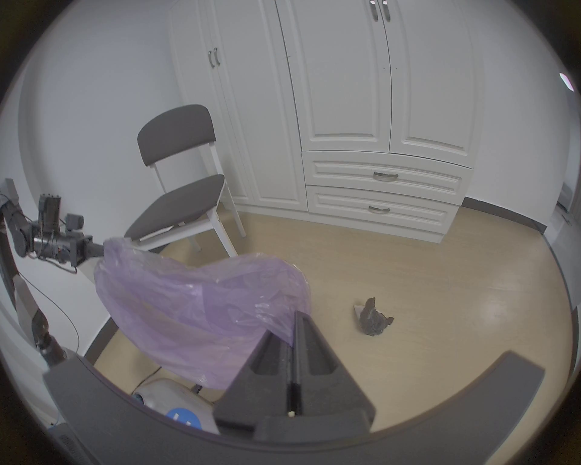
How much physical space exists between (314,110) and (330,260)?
69.3 centimetres

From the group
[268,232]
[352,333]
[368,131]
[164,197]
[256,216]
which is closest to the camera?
[352,333]

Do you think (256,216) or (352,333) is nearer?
(352,333)

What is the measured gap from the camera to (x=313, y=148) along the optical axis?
2.231 feet

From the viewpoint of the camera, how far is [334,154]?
2.151 feet

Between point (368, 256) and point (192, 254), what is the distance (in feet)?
3.482

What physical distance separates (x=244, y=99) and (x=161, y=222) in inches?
27.74

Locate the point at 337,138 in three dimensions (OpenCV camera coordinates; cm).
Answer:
(20.5, -41.2, 60.5)

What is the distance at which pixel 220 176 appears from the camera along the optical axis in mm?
662

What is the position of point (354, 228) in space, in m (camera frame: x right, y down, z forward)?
(0.379, -0.026, 0.894)

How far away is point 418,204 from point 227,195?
97.0cm

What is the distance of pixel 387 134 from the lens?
19.87 inches

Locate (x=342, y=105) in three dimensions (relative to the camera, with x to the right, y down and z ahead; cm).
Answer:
(20.8, -51.3, 50.8)

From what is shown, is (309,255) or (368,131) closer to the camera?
(368,131)

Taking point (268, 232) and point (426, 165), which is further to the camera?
point (268, 232)

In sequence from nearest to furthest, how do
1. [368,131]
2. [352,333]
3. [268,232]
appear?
[352,333] → [368,131] → [268,232]

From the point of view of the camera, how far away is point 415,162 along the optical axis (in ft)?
1.684

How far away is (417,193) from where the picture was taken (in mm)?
585

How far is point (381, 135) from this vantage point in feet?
1.703

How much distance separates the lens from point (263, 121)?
2.241 feet

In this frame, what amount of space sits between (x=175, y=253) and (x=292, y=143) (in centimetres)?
105.9

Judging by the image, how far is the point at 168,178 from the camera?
3.215ft

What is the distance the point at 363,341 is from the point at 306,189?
2.477 feet
